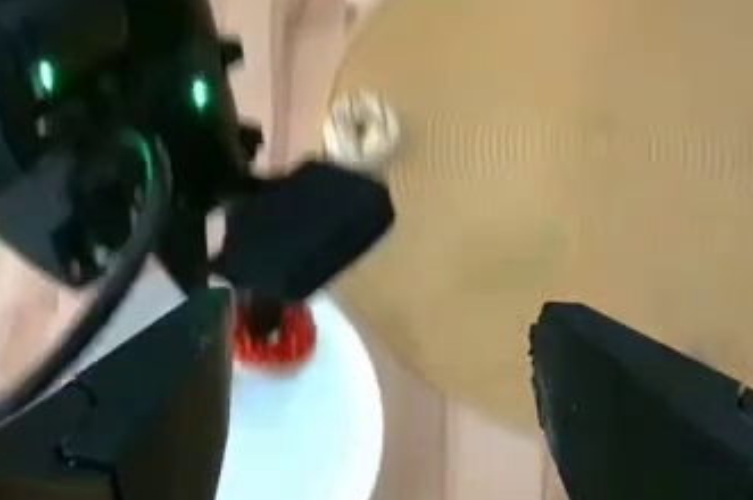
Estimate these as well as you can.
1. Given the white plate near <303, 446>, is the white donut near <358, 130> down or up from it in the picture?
Up.
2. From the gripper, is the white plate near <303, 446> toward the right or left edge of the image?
Left.
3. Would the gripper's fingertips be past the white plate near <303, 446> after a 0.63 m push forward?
Yes.
